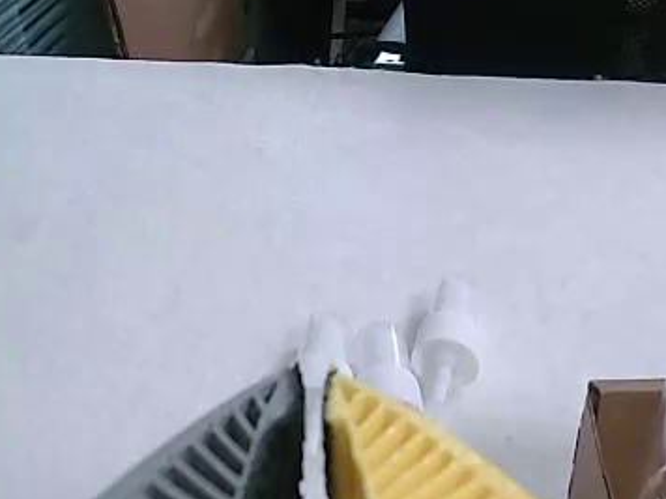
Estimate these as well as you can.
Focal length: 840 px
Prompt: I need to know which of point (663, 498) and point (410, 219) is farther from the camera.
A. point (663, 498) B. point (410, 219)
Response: B. point (410, 219)

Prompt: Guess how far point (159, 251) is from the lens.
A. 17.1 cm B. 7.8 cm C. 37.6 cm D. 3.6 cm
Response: C. 37.6 cm

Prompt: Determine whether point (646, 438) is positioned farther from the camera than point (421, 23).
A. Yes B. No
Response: B. No

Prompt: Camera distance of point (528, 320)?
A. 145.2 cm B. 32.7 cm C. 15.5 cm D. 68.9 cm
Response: B. 32.7 cm

